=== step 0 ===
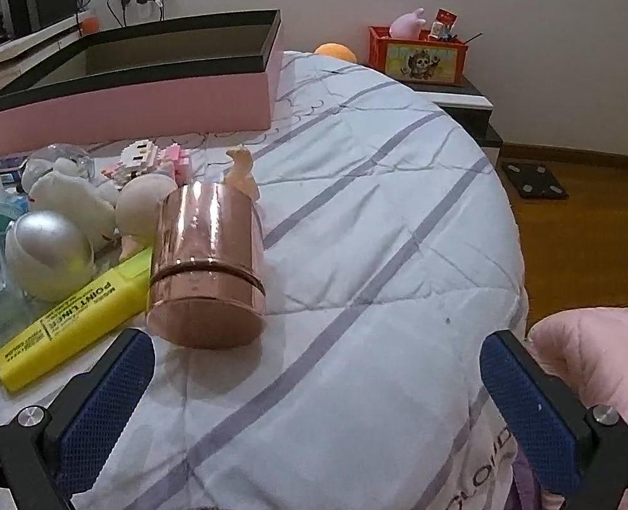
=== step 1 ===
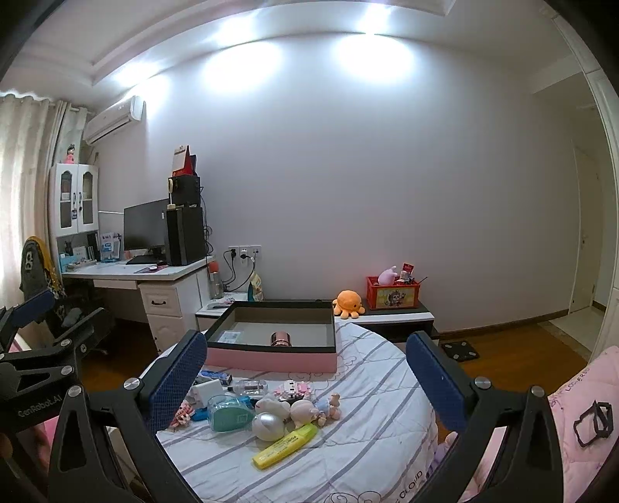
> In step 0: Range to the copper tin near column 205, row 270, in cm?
It's 13.0 cm away.
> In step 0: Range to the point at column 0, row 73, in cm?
Around 78.7 cm.
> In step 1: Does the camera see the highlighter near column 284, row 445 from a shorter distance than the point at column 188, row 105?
yes
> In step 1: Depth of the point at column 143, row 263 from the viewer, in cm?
The point at column 143, row 263 sits about 146.8 cm away.
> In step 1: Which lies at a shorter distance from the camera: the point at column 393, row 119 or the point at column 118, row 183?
The point at column 393, row 119.
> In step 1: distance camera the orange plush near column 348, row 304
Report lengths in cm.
Maybe 133.7 cm.
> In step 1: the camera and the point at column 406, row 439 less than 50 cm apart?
yes
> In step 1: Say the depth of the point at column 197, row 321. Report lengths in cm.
The point at column 197, row 321 sits about 135.6 cm away.
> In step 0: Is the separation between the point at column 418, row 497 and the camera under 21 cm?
yes
